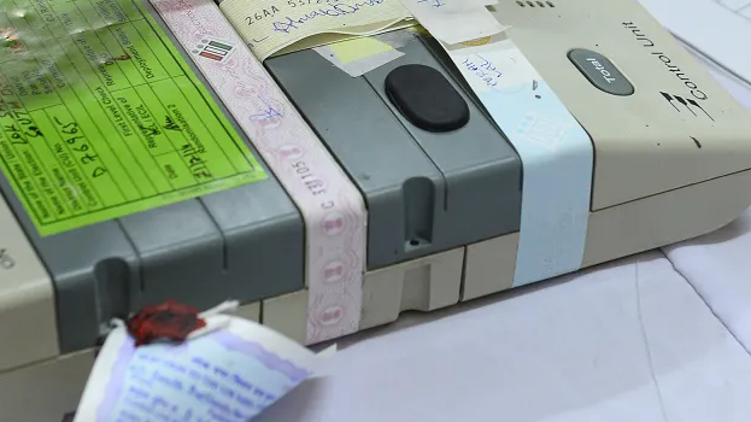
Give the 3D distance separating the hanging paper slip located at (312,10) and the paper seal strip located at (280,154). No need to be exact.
3 in
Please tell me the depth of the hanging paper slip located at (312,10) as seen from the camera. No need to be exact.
31 in
